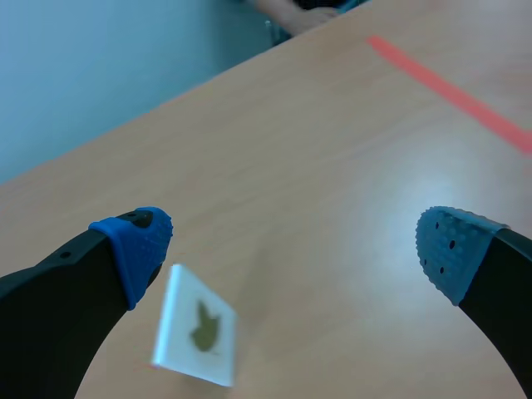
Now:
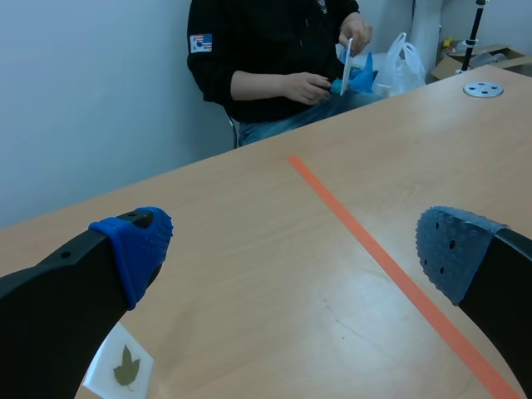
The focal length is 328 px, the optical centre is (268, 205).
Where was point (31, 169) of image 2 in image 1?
[58, 105]
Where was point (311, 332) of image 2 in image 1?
hidden
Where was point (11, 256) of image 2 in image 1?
[51, 199]
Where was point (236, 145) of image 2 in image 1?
hidden
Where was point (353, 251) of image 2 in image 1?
[492, 149]
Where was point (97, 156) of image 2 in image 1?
[126, 83]
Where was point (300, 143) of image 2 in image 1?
[378, 19]
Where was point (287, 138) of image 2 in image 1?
[357, 16]
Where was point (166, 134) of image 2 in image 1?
[198, 47]
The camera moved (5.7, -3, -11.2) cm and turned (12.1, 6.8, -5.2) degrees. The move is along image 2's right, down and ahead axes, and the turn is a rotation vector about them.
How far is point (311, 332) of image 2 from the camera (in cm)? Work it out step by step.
Same point in image 1: hidden, so can't triangulate
Depth by eye ≈ 36.2 cm
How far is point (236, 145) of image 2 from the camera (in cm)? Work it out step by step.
Same point in image 1: hidden, so can't triangulate
Depth by eye ≈ 112.3 cm
